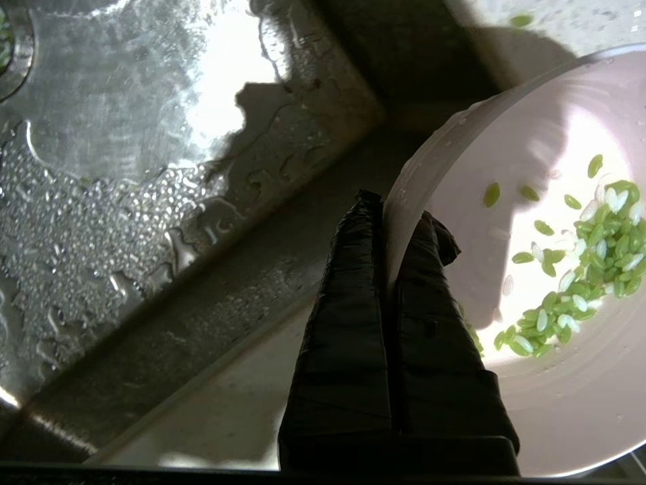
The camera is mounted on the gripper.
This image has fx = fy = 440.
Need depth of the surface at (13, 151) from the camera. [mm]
I'd say 377 mm.
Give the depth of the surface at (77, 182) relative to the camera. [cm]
Roughly 38.9 cm from the viewpoint.
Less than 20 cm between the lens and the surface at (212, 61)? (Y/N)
N
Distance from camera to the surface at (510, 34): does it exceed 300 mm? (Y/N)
N
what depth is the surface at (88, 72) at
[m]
0.359 m or so.
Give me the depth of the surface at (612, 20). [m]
Depth: 0.178 m.
